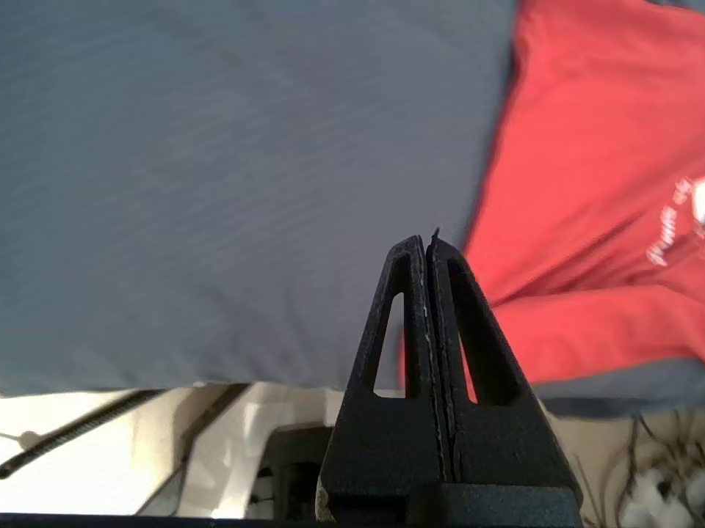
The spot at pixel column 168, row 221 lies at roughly 277 millimeters from the camera.
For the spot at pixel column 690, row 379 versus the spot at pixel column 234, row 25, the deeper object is the spot at pixel column 690, row 379.
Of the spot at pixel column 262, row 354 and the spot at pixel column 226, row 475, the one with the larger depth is the spot at pixel column 226, row 475.
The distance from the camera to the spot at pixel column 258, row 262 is 292 millimeters.
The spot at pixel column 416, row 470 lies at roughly 73 millimeters from the camera.
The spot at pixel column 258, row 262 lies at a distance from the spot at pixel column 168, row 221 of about 55 millimeters.
